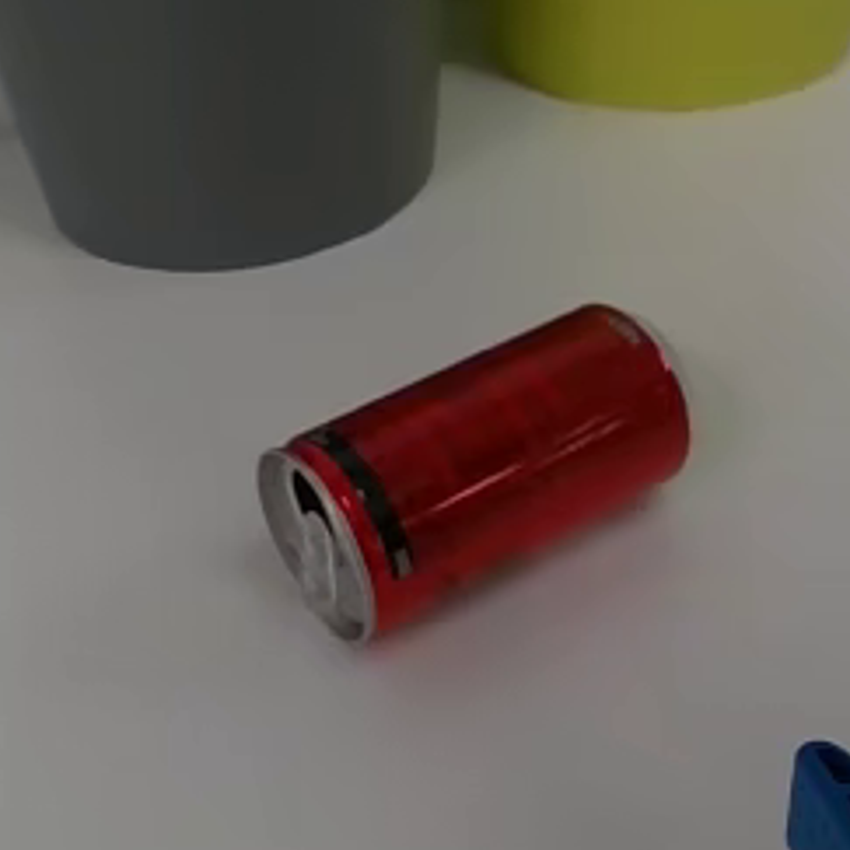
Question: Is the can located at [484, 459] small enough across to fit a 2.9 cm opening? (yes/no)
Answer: no

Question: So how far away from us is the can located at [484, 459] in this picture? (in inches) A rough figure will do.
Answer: 13 in

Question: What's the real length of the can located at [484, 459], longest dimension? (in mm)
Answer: 108 mm

